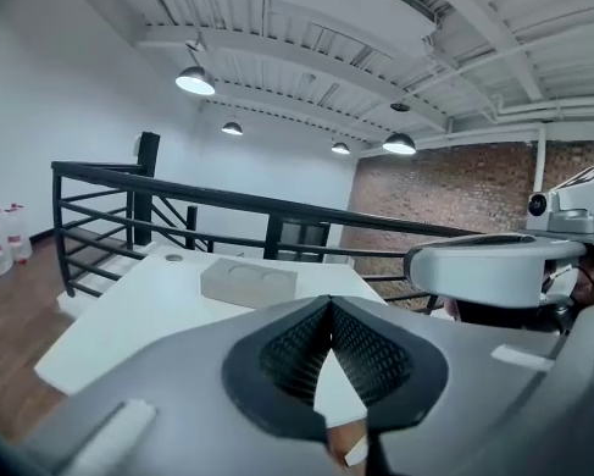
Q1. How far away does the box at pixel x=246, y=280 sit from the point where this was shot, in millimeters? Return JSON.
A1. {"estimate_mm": 476}

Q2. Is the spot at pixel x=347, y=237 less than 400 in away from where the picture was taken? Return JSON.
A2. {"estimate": true}

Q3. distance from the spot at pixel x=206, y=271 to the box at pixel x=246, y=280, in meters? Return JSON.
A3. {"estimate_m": 0.105}

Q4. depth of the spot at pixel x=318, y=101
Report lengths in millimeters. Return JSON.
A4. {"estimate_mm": 3317}

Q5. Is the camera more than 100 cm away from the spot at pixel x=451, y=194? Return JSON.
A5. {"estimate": true}

